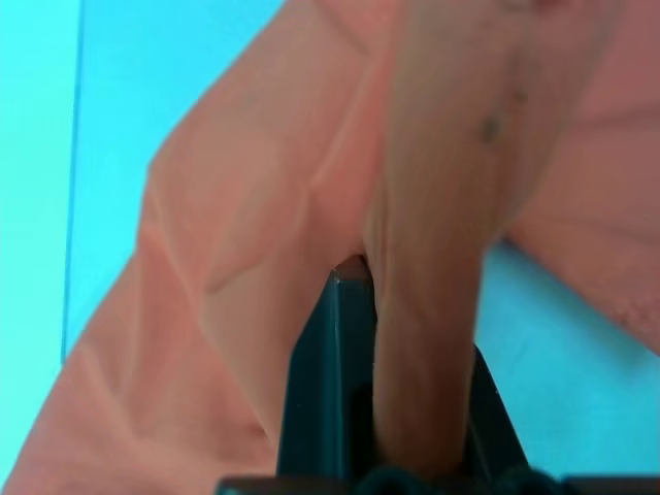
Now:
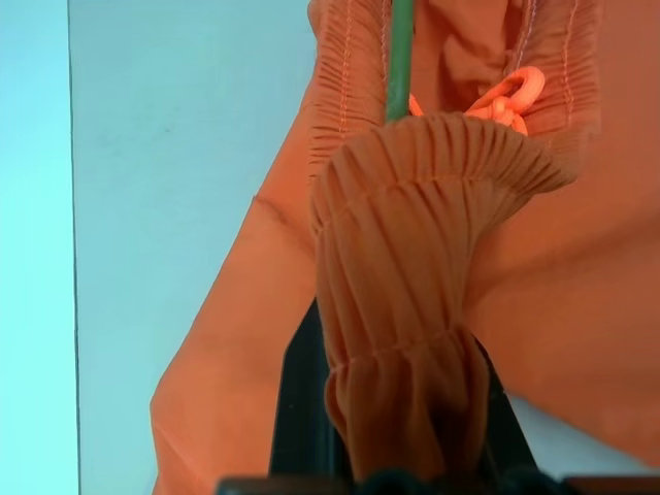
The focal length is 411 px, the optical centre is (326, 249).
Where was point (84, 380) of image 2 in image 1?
[82, 123]
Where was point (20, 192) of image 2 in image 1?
out of view
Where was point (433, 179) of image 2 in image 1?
moved
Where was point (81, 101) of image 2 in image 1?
out of view
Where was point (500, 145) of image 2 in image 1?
moved
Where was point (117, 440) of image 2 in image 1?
[109, 175]
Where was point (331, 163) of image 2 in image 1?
moved
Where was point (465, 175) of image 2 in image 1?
moved
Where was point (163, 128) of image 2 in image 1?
out of view
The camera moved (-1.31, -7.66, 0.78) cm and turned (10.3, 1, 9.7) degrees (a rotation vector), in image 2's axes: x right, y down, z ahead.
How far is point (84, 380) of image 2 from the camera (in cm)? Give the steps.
Same point in image 1: (82, 123)
Lens distortion: small
Without the rotation = (82, 123) rotated by (-10.3, -1, -9.7) degrees = (68, 241)
Shift in y = 241 - 380 = -139 px
Pixels from centre = 241 - 249 = -8 px
Depth = (focal length · move down - pixels from centre · move ahead) / shift = (411 · (-7.66) - (-8) · 0.78) / (-139) = (-3148.26 - (-6.24)) / (-139) = -3142.02 / (-139) = 22.6 cm
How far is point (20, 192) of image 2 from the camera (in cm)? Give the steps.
Same point in image 1: out of view, so can't triangulate
Estimated depth ≈ 29.2 cm
